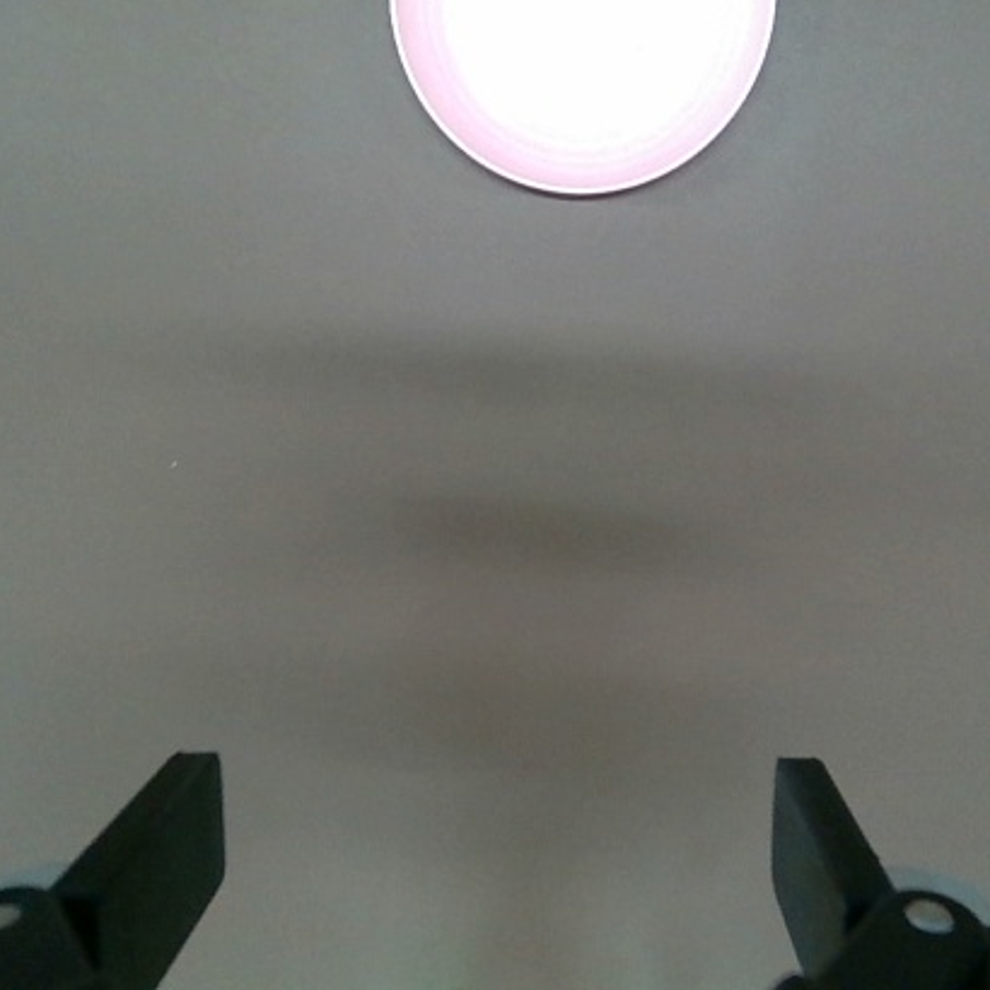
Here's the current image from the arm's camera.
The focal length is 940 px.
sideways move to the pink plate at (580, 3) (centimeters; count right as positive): 2
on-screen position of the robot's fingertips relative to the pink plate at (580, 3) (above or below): below
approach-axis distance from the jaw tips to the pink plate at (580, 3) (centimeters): 35
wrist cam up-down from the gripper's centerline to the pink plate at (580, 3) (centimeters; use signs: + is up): 25
